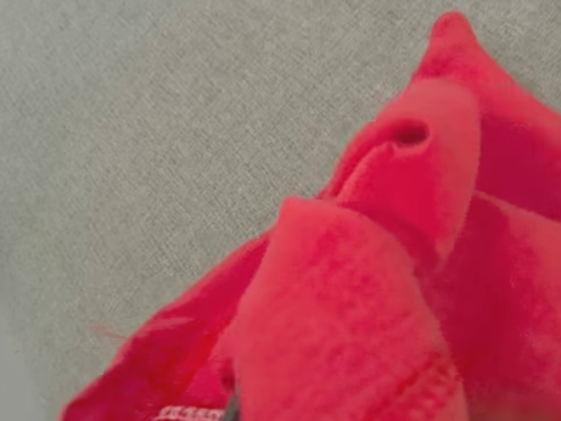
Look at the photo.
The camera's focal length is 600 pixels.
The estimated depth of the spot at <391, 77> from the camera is 8.8 in.
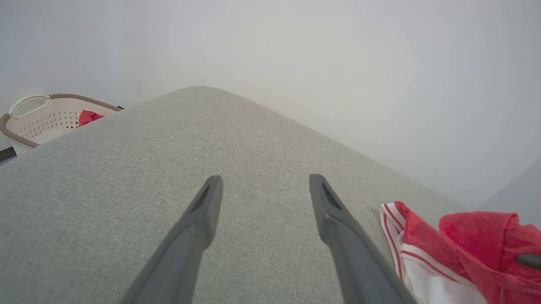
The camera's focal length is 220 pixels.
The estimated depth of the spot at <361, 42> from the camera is 22.0 in.
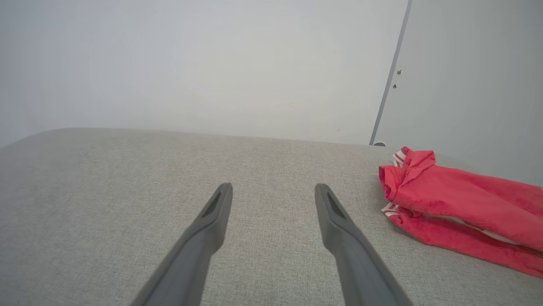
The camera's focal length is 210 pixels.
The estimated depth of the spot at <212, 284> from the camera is 7.6 in.
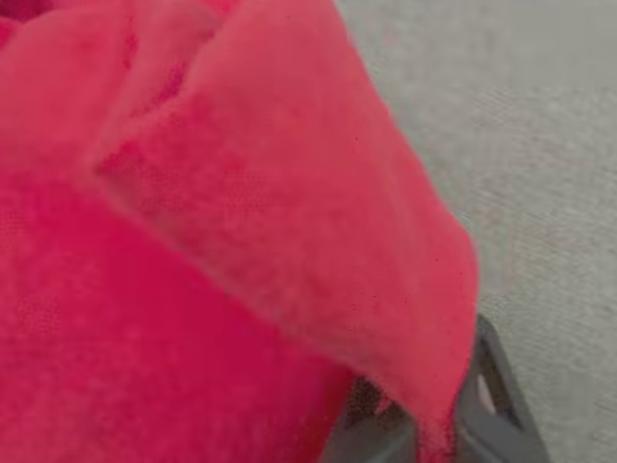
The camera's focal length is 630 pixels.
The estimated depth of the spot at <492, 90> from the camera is 9.8 in.
